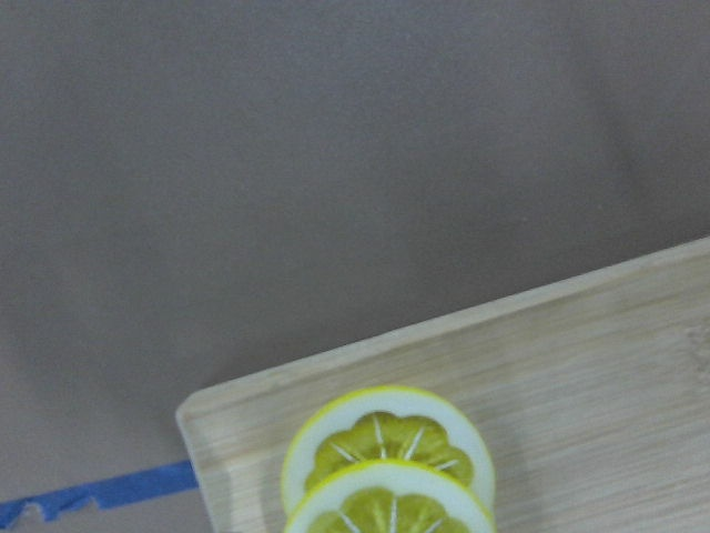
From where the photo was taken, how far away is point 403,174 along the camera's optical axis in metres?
0.164

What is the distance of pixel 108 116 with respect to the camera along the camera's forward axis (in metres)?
0.163

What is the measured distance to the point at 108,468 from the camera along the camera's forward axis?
17.1cm

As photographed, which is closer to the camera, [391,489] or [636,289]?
[391,489]

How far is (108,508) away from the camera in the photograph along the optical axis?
171 mm

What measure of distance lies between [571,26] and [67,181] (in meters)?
0.167

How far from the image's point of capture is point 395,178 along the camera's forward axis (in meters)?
0.164

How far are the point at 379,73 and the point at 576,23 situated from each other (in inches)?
2.49

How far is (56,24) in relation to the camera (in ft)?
0.527

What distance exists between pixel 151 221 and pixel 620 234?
5.93 inches

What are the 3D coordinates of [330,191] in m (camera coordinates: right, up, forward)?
(-0.008, 0.023, 0.164)

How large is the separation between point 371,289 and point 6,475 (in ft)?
0.451

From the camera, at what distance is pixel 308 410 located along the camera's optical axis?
0.152 metres

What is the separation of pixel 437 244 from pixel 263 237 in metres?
0.056

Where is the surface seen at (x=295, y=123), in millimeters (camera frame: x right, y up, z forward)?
(-19, 45, 163)

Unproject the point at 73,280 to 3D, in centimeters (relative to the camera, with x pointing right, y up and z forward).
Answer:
(-9.2, -0.5, 16.6)

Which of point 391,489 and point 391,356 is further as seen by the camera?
point 391,356

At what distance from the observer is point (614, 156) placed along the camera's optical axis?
16.3 centimetres

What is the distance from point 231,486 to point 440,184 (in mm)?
113

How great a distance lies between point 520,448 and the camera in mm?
154
